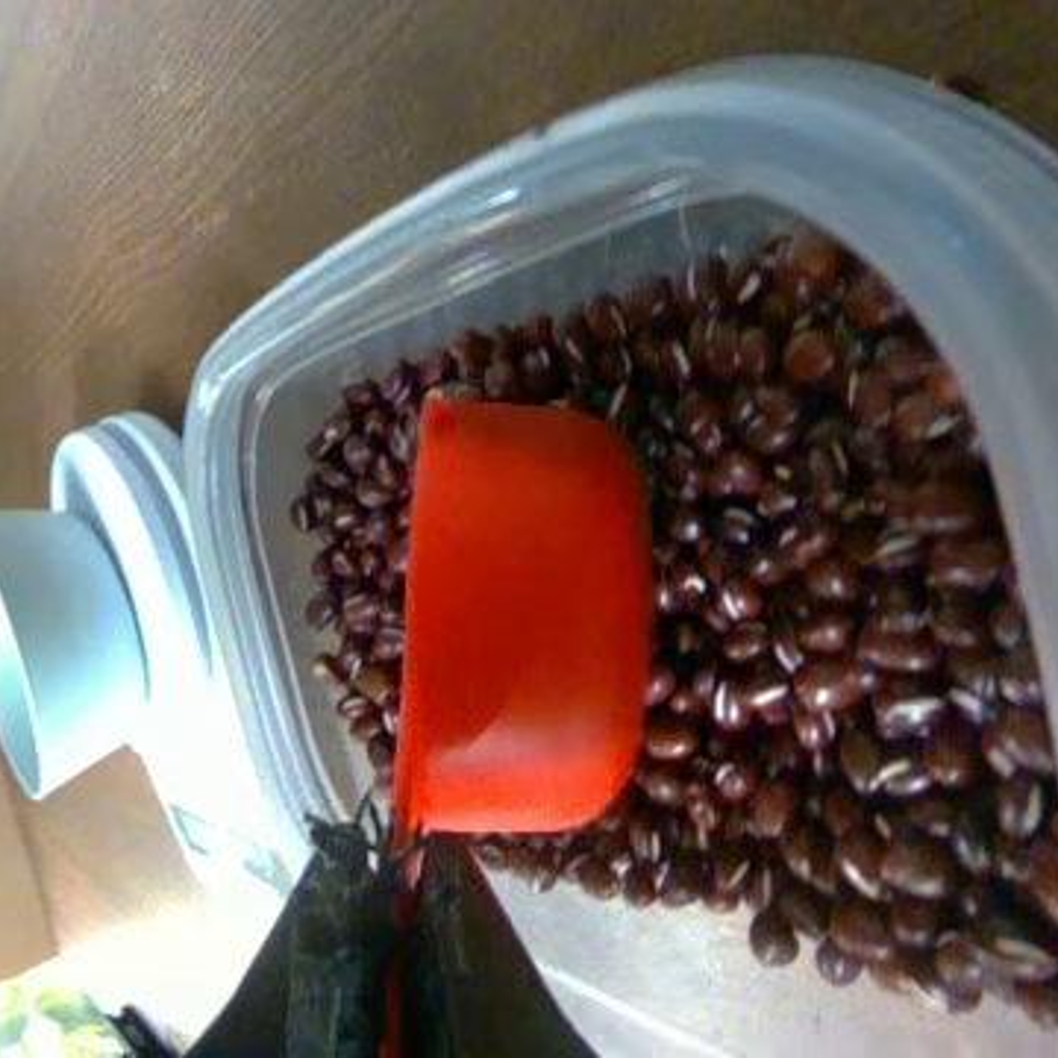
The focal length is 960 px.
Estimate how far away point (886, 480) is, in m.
0.106
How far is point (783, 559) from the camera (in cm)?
11.7
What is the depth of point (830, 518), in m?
0.113
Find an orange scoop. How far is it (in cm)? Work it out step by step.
Pixel: (530, 553)
Edge pixels: (514, 831), (542, 409)
Size in pixels = √((542 − 514)² + (831 − 409)²) = 423 px
Physical size ≈ 5.3 cm
Distance = focal length × physical size ÷ size in pixels = 960 × 5.3 ÷ 423 = 12.0 cm
